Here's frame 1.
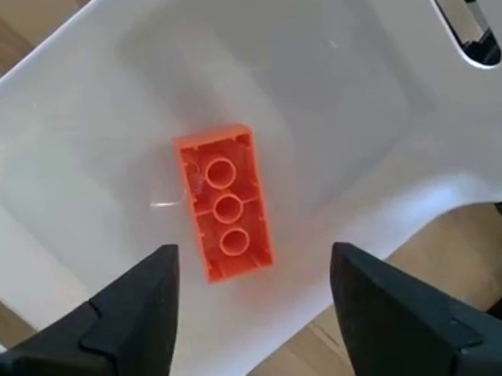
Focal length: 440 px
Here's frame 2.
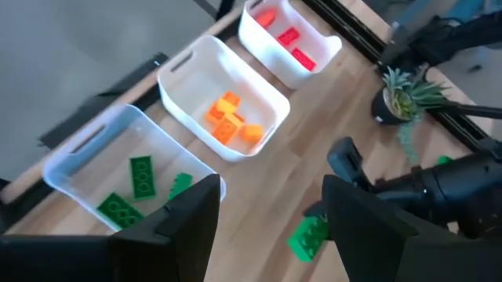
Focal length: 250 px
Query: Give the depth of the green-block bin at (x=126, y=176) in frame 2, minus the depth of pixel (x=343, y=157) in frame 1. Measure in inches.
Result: 6.7 in
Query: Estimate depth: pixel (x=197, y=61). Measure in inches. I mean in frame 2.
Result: around 18.6 in
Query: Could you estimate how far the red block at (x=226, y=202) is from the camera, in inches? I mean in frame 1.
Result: around 7.7 in
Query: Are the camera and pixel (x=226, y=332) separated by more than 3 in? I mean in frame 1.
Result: yes
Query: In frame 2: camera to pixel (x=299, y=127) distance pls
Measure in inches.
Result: around 21.1 in
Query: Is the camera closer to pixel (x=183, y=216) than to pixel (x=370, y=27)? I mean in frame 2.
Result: yes
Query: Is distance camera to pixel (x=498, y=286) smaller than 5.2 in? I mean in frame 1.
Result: no
